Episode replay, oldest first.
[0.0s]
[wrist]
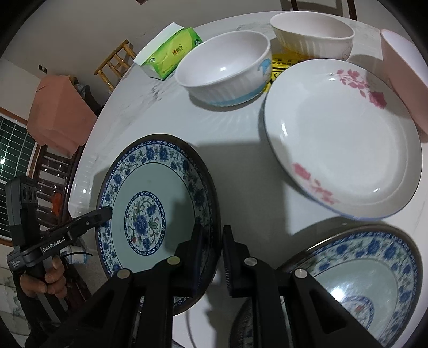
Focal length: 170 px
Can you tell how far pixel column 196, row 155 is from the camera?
14 cm
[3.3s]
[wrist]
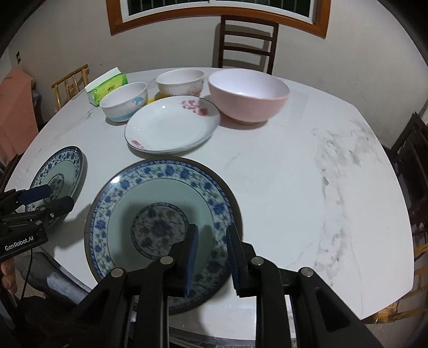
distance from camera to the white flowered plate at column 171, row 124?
30 cm
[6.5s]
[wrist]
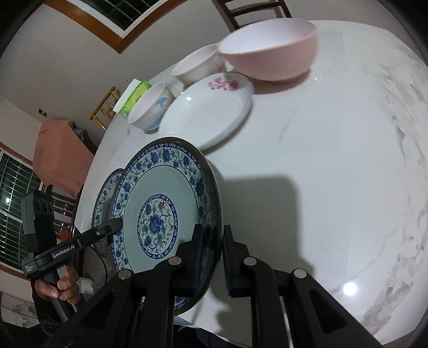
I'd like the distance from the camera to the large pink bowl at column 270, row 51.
12 cm
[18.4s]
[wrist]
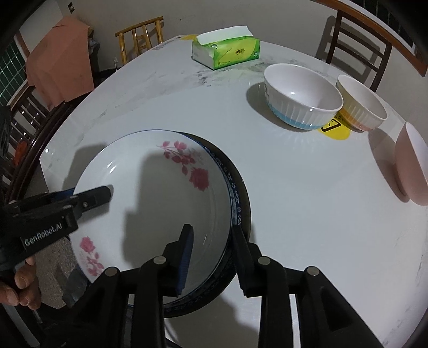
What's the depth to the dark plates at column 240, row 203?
13 cm
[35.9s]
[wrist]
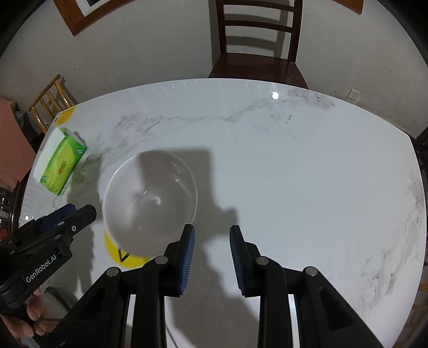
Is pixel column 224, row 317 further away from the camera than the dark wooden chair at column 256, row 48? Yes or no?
No
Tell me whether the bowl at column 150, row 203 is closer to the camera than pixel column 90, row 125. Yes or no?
Yes
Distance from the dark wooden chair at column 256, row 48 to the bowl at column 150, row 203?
89 cm
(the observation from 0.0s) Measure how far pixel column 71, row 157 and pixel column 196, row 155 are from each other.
255 cm
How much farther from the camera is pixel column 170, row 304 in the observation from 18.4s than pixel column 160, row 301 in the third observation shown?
5 cm
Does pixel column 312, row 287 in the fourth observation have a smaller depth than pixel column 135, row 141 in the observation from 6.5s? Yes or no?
Yes
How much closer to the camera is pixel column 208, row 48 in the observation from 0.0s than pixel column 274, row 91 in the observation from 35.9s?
10 cm
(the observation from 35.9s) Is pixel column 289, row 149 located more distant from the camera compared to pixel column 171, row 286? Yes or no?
Yes
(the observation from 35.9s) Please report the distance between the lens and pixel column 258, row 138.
23 cm
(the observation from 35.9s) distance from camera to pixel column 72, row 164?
26 cm
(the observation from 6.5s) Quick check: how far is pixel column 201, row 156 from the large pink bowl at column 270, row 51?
14 cm
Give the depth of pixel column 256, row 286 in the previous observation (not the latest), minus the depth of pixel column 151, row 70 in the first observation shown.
-21 cm
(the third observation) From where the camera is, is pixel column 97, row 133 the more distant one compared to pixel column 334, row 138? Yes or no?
Yes
